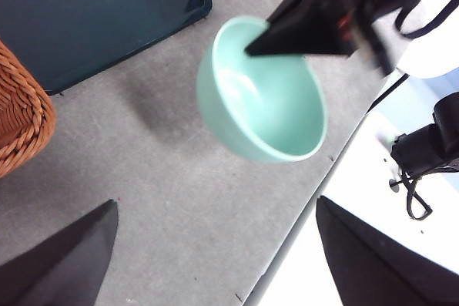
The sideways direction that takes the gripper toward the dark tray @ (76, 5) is left.
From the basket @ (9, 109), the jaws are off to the right as seen in the photo.
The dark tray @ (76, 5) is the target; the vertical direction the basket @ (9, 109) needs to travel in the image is up.
